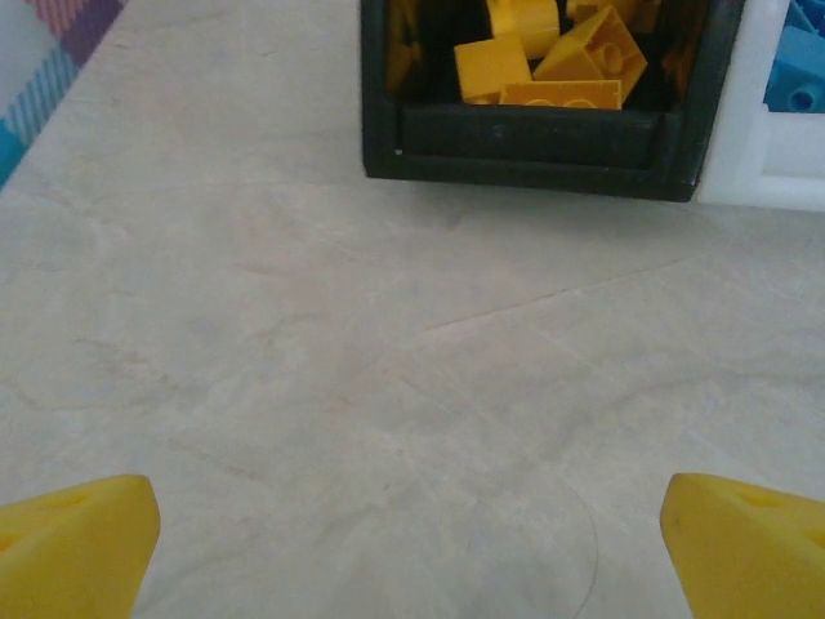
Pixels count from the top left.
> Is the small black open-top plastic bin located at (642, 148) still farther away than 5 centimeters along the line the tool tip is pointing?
Yes.
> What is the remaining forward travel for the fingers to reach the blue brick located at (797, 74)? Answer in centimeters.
13.1 centimeters.
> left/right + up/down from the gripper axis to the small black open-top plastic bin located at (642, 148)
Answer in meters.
0.080 meters to the right, 0.047 meters up.
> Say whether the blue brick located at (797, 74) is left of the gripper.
No.
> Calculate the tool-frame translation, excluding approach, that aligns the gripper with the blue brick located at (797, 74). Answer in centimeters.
14.1 centimeters to the right, 7.0 centimeters up.
